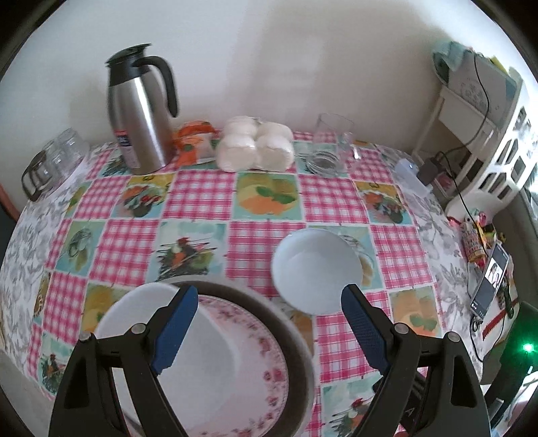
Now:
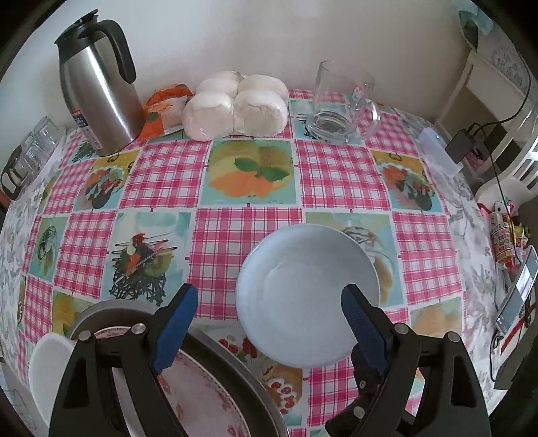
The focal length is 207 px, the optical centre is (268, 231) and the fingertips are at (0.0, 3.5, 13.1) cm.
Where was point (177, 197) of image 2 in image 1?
[214, 212]
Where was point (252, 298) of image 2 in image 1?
[277, 279]
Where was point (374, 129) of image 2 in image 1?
[358, 164]
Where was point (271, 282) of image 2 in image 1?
[289, 267]
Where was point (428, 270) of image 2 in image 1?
[401, 265]
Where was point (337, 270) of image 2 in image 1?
[333, 259]
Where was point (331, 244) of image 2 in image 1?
[328, 242]
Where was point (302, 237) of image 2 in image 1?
[311, 237]
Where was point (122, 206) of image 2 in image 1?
[165, 216]
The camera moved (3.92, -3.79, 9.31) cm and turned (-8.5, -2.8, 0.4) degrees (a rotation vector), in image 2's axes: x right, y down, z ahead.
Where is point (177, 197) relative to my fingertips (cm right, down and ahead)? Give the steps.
Match in image 1: (214, 212)
Lens distortion: too large to triangulate
Estimated depth ~ 24.1 cm
Right of the camera ~ -11.5 cm
Down from the camera ~ -4.3 cm
Offset = (right, down, depth) - fingertips = (-11.5, -4.3, 24.1) - (0.0, 3.5, 13.1) = (-11.5, -7.8, 11.0) cm
Between the fingers? no
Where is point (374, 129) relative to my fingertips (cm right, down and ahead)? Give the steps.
Match in image 1: (358, 164)
Lens distortion: too large to triangulate
Estimated depth ~ 21.8 cm
Right of the camera ~ 13.8 cm
Down from the camera ~ -13.2 cm
Offset = (right, down, depth) - fingertips = (13.8, -13.2, 21.8) - (0.0, 3.5, 13.1) = (13.8, -16.7, 8.7) cm
Between the fingers? no
